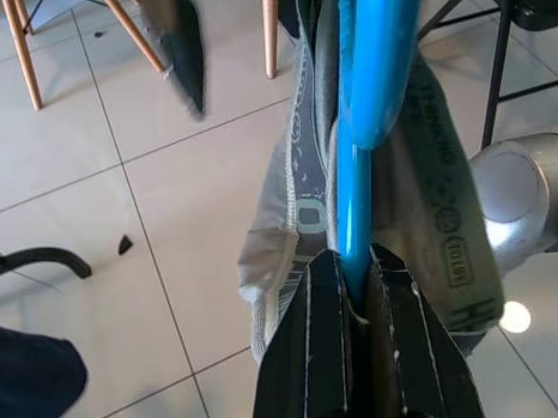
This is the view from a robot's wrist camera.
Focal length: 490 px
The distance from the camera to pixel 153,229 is 42.8 in.
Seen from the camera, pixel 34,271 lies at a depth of 41.7 in.
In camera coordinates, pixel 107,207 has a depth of 44.4 in.
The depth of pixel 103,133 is 48.4 in.
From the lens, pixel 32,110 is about 51.0 in away.
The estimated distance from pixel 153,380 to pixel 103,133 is 24.5 in.
